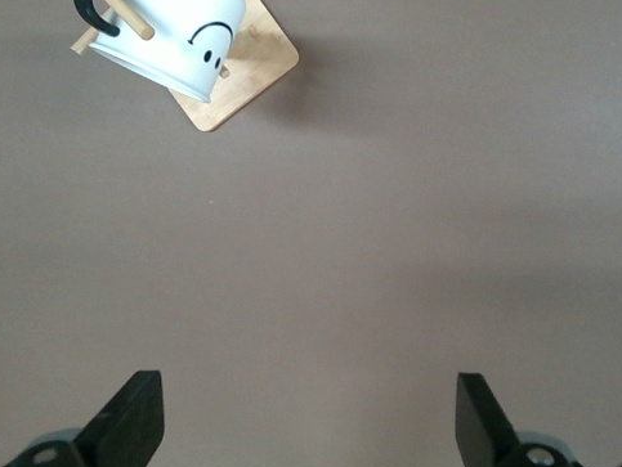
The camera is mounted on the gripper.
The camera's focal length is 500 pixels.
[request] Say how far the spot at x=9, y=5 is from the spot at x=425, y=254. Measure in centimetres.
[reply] 63.5 cm
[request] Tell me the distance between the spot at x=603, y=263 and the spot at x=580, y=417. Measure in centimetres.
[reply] 21.0 cm
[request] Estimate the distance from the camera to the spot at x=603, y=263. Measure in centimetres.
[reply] 60.8 cm
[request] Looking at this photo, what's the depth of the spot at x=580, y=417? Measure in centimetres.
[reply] 64.6 cm
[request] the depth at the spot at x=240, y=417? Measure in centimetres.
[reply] 71.4 cm
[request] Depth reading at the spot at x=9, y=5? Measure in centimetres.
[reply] 66.3 cm
